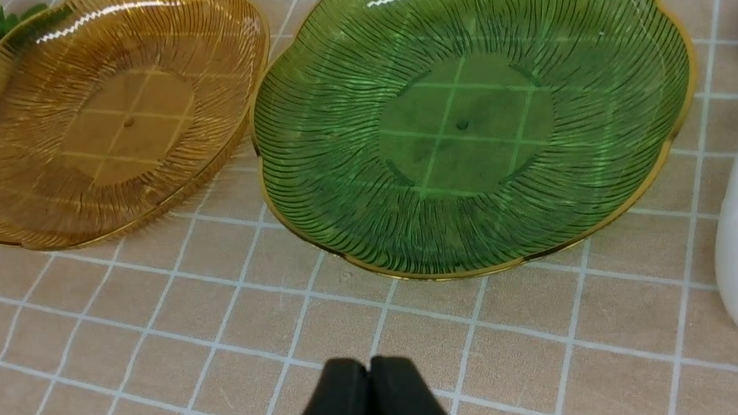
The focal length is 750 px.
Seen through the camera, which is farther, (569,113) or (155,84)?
(155,84)

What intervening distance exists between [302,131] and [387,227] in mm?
92

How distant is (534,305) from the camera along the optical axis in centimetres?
39.7

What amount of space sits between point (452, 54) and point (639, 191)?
0.579 feet

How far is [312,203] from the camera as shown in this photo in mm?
447

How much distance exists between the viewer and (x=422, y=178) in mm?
455

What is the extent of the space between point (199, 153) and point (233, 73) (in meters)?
0.066

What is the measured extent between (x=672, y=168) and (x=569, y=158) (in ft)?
0.177

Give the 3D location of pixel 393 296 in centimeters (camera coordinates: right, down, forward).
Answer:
(1.3, 5.0, 42.0)

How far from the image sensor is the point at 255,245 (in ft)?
1.510

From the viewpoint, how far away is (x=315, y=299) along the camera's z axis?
43.0 cm

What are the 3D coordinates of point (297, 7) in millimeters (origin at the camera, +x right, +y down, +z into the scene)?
(-54, -151, 571)

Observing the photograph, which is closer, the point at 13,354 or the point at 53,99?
the point at 13,354

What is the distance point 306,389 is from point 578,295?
0.151 m

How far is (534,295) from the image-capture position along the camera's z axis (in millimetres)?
400

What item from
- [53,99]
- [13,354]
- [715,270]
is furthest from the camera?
[53,99]

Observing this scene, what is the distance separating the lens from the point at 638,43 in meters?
0.436

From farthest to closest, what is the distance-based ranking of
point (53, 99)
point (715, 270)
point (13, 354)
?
point (53, 99)
point (13, 354)
point (715, 270)

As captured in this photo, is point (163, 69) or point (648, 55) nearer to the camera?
point (648, 55)

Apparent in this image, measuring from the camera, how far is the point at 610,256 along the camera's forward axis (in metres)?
0.399

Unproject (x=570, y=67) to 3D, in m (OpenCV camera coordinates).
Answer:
(0.123, -0.085, 0.467)

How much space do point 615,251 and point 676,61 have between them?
0.107 m

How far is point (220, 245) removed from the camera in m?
0.468
